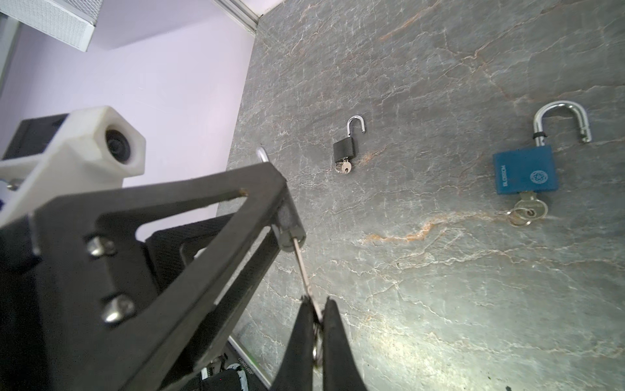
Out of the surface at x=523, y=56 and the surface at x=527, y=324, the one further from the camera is the surface at x=523, y=56.
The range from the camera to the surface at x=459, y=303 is 209mm.
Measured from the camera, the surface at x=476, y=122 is 225mm away.
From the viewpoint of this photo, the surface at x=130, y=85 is 468mm away.
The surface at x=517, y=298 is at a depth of 183mm.
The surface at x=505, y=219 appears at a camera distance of 197mm.
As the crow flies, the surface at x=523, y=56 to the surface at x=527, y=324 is 224mm.
